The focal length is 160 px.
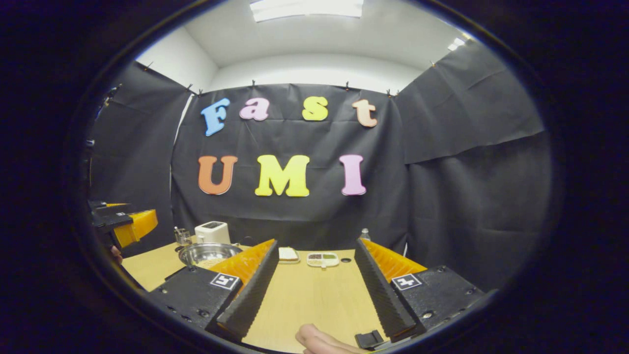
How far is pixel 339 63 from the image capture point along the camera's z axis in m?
1.290

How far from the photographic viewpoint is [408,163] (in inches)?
40.00

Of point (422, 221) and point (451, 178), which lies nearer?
point (451, 178)

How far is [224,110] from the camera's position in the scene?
0.944m

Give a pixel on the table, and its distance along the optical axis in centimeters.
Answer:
[314, 290], 44.9 centimeters

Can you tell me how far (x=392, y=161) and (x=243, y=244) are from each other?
4.141 feet

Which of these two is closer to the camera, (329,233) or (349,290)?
(349,290)

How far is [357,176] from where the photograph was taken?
3.430ft

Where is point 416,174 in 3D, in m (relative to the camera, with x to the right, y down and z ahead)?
(0.688, -0.045, 0.924)

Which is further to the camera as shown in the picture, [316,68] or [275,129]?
[316,68]

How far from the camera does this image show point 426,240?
74.5 centimetres

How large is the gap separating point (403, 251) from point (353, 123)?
117.0 cm

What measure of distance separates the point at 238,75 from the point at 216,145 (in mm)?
921

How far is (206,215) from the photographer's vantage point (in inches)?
35.00

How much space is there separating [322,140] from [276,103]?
1.631ft

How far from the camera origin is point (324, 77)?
120.2 cm

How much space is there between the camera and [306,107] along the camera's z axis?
3.535 feet

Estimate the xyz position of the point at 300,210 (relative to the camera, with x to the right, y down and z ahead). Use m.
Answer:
(-0.099, 0.218, 1.010)
